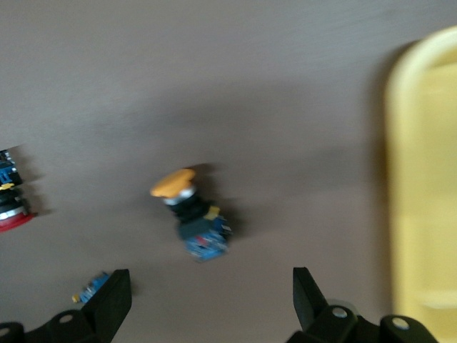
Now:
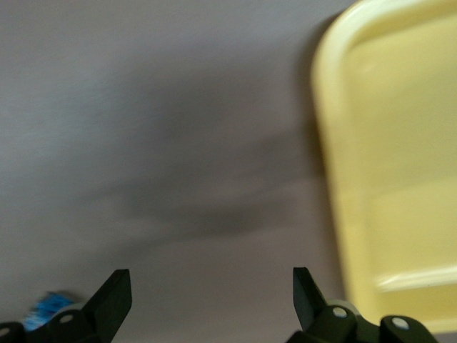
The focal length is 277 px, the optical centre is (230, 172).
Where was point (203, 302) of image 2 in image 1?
[252, 296]
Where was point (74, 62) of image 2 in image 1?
[179, 63]
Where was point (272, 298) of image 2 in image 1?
hidden
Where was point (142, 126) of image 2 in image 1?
[227, 122]
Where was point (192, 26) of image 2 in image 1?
[287, 40]
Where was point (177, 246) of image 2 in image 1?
[237, 238]
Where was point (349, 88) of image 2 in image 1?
[418, 103]
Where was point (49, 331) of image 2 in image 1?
on the gripper
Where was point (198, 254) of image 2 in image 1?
[256, 246]
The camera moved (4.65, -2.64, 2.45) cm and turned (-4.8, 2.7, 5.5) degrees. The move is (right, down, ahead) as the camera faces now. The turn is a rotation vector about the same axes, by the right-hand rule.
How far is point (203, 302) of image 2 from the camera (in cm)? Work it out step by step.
Same point in image 1: (252, 296)
Lens distortion: small
Corrected for the turn = (252, 296) rotated by (4.8, -2.7, -5.5) degrees = (249, 267)
Parallax in x = 249 - 203 = 46 px
Pixels from centre = 249 - 230 = 19 px
Depth = (focal length × move right - pixels from centre × move ahead) / parallax = (277 × 4.65 - 19 × 2.45) / 46 = (1288.05 - 46.55) / 46 = 1241.5 / 46 = 27.0 cm
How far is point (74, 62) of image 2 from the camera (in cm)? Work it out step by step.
Same point in image 1: (179, 63)
Lens distortion: small
Corrected for the turn = (179, 63) rotated by (4.8, -2.7, -5.5) degrees = (151, 40)
Parallax in x = 151 - 74 = 77 px
Pixels from centre = 151 - 230 = -79 px
Depth = (focal length × move right - pixels from centre × move ahead) / parallax = (277 × 4.65 - (-79) × 2.45) / 77 = (1288.05 - (-193.55)) / 77 = 1481.6 / 77 = 19.2 cm
